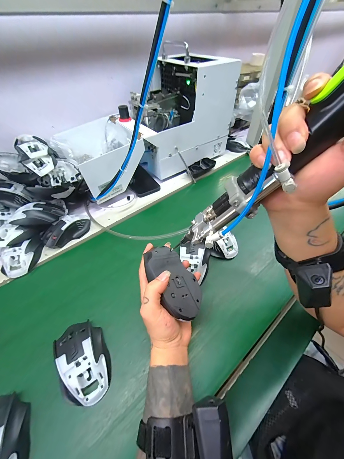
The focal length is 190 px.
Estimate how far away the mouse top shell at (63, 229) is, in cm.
46.7
